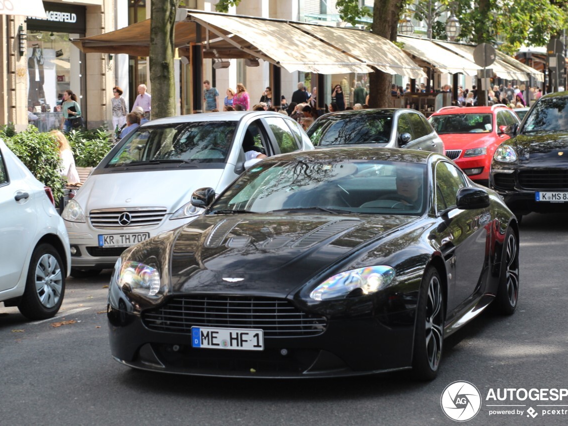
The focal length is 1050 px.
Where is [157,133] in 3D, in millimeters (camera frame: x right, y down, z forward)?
(-1415, -895, 11701)

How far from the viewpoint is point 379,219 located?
252 inches

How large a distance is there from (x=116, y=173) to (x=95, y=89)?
18.7 m

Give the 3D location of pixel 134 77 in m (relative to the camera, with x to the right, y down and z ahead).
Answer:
(-4.49, -4.07, 31.28)

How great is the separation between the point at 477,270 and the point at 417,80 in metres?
39.2

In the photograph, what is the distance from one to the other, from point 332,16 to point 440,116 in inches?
942

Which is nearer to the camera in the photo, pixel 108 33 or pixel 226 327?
pixel 226 327

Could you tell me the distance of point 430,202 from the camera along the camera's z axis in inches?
265

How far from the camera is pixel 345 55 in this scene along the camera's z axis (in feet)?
68.8

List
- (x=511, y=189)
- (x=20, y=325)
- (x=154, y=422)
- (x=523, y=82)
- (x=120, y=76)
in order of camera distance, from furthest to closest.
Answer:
(x=523, y=82) → (x=120, y=76) → (x=511, y=189) → (x=20, y=325) → (x=154, y=422)

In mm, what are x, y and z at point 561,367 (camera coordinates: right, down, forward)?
(1649, 918, 6234)

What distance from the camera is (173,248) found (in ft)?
19.7

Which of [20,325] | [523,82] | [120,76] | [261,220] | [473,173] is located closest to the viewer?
[261,220]

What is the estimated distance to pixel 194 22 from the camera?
66.4ft

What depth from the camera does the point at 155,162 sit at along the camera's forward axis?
1116 cm

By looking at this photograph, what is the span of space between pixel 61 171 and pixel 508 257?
7784 mm

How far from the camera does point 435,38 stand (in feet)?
142

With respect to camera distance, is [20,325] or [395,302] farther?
[20,325]

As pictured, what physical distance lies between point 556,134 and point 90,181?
6603 millimetres

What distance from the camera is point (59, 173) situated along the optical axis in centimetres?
1412

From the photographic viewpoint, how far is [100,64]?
29.0m

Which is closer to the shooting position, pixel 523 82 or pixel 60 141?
pixel 60 141

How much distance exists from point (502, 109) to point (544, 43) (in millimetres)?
20630
